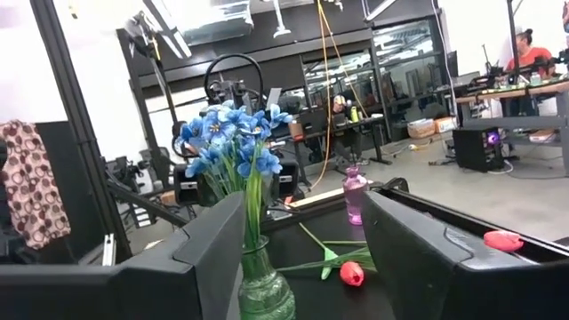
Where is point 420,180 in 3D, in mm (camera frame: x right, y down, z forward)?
(1651, 293, 3472)

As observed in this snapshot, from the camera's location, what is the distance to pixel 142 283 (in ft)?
0.13

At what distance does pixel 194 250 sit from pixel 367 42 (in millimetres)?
5452

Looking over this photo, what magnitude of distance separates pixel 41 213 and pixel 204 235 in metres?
3.98

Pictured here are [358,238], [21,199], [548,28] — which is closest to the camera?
[358,238]

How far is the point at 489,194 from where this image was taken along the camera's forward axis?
260.1 centimetres

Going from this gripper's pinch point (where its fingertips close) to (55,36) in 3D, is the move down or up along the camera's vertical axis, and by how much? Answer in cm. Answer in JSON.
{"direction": "up", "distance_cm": 29.1}

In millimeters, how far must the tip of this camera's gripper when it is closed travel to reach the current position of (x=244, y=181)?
230

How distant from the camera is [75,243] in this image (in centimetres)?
339.1

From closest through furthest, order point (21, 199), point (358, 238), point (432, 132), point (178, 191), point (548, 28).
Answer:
point (178, 191) < point (358, 238) < point (21, 199) < point (548, 28) < point (432, 132)

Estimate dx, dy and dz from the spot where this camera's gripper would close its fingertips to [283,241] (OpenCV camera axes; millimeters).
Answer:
(-11, 183, 576)

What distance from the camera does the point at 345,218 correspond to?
73.3 cm

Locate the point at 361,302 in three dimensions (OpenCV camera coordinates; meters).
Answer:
(0.111, 0.207, 0.406)

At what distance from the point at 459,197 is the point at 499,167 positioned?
92.6 cm

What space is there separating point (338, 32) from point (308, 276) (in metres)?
4.97

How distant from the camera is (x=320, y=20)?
15.420 feet

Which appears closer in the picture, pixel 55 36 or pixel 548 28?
pixel 55 36

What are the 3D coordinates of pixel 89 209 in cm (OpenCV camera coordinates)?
(-248.6, 67.7, 366.6)

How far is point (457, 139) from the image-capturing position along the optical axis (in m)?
3.49

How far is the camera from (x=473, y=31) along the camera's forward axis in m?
4.31

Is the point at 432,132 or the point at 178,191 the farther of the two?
the point at 432,132

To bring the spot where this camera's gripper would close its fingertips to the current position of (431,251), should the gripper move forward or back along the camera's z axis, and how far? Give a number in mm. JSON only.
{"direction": "back", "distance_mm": 44}

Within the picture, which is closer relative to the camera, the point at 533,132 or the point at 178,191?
the point at 178,191

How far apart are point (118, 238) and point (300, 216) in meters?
0.46

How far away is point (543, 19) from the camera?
3468 millimetres

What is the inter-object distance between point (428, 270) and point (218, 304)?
5.3 cm

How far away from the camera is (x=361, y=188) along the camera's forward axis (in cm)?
64.7
